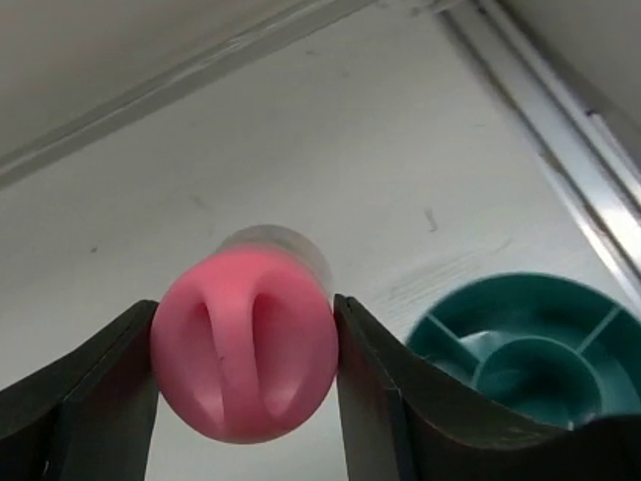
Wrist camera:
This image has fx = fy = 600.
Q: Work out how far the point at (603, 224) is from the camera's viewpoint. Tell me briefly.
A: Roughly 465 mm.
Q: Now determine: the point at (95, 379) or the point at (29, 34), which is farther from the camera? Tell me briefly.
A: Looks like the point at (29, 34).
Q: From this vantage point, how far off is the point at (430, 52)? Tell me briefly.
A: Roughly 537 mm from the viewpoint.
